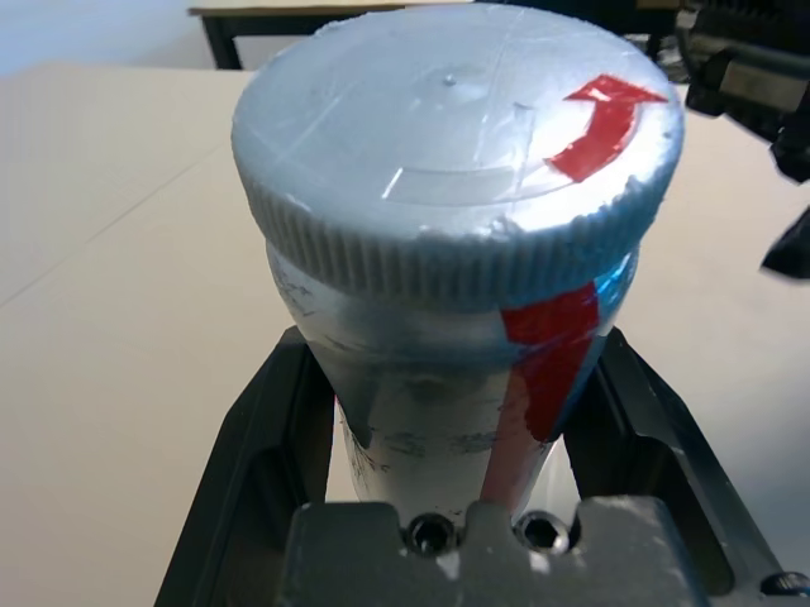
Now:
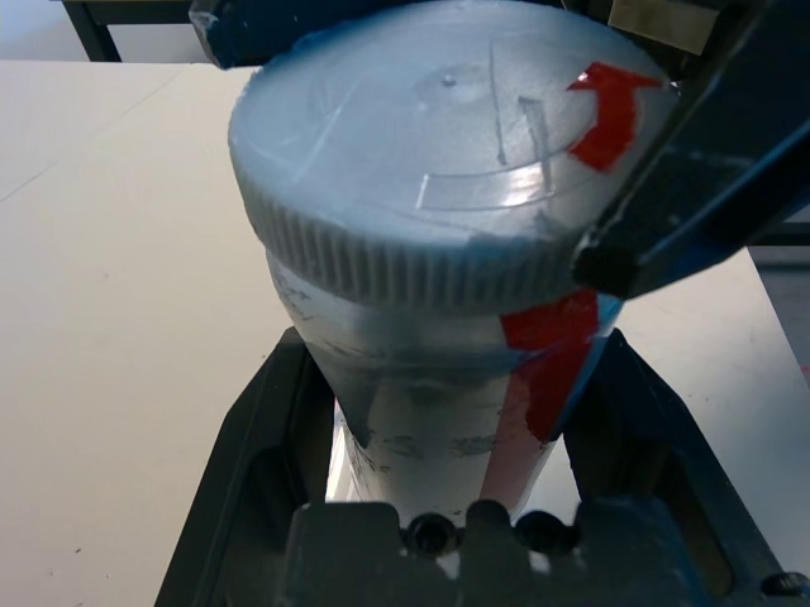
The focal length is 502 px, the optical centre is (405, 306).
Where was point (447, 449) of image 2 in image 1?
on the gripper
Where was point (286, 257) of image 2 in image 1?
on the gripper
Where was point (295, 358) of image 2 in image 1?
on the gripper
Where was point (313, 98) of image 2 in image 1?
moved
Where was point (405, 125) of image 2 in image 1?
moved
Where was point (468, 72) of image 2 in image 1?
moved
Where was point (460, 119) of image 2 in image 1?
moved
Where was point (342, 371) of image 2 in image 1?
on the gripper
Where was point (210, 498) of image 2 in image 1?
on the gripper
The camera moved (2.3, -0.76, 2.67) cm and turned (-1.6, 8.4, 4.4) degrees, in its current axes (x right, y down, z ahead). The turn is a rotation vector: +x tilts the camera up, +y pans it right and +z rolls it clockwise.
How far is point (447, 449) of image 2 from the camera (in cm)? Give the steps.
Same point in image 1: it moves with the camera, so can't triangulate
Depth ~ 8.7 cm
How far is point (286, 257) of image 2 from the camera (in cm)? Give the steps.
Same point in image 1: it moves with the camera, so can't triangulate
Depth ~ 6.4 cm
